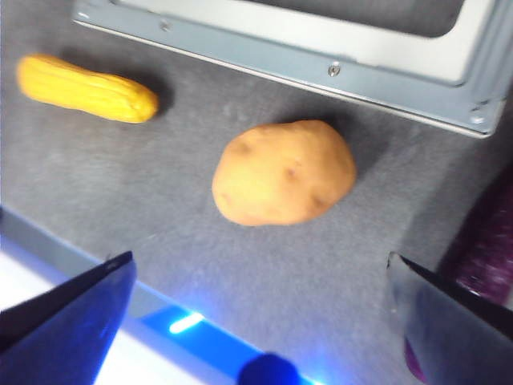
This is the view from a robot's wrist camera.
The actual length of the potato is close to 8.8 cm.
The real-world width of the potato is close to 5.9 cm.
The camera is separated from the potato by 19.9 cm.
